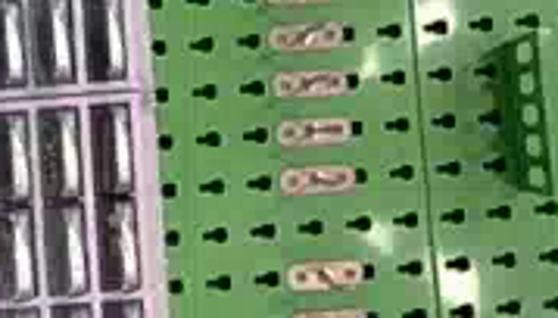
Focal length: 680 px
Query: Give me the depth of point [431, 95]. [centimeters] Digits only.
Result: 72.2
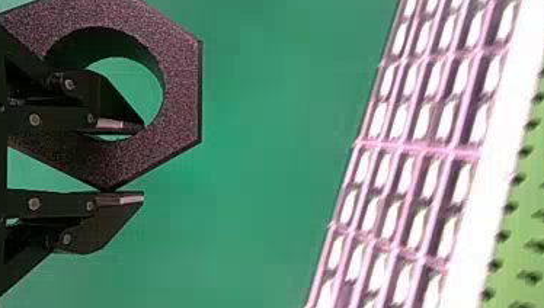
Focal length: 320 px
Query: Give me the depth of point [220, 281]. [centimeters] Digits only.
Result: 48.7
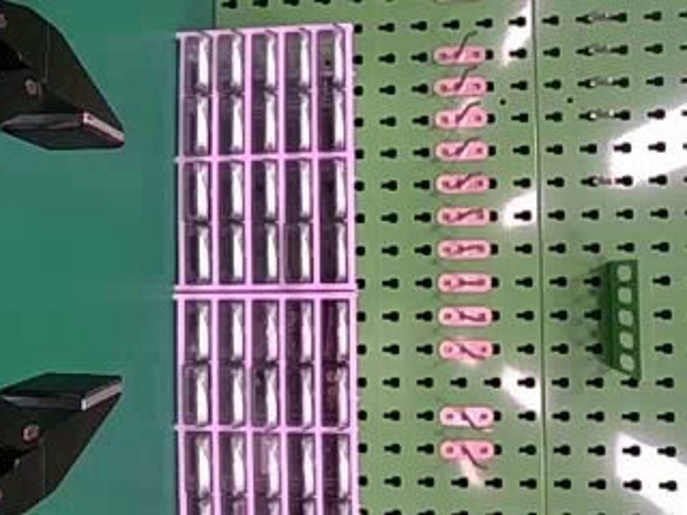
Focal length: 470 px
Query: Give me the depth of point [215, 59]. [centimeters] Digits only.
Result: 56.6
